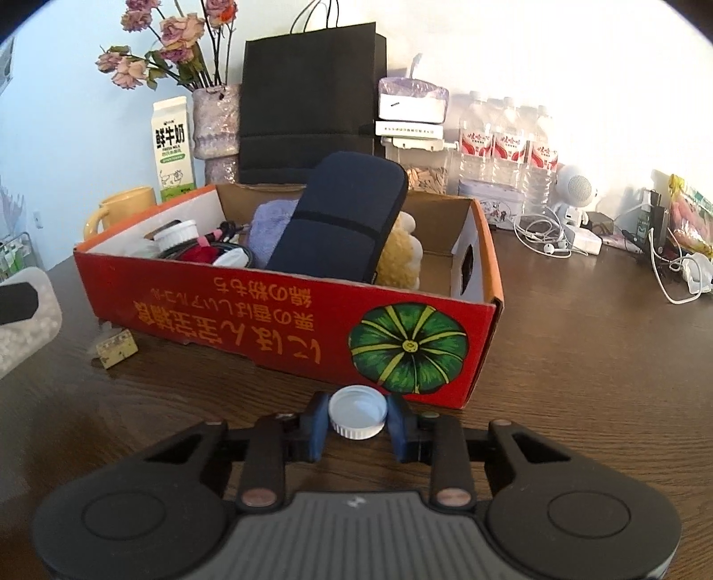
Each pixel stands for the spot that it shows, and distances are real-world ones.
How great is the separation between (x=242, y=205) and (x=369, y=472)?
0.364 metres

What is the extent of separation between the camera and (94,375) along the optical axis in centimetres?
18.5

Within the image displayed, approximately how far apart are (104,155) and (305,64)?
30.58 inches

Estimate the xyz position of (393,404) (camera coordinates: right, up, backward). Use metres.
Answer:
(0.014, -0.031, -0.124)

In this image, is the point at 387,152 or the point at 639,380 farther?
the point at 387,152

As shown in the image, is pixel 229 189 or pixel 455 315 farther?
pixel 229 189

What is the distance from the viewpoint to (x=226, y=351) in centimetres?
21.4

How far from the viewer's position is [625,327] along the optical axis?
0.255 meters

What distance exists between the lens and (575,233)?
41.8 centimetres

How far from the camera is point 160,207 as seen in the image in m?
0.302

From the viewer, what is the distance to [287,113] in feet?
1.571

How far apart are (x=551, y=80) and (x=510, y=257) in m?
0.406

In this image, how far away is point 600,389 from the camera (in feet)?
0.618

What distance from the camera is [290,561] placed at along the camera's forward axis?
0.131 ft

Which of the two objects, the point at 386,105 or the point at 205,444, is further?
the point at 386,105

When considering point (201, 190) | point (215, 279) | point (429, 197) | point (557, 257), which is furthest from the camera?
point (557, 257)

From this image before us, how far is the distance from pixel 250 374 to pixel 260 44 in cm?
57.9

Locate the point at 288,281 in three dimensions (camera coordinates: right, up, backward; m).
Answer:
(-0.033, 0.020, -0.156)

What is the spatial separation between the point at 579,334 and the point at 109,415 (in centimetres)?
36.2

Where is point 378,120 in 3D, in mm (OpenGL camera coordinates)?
(31, 316, -449)

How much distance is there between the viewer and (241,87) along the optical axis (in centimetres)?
46.5

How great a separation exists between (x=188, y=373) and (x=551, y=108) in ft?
2.244

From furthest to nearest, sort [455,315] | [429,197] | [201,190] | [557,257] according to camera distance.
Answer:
[557,257]
[201,190]
[429,197]
[455,315]
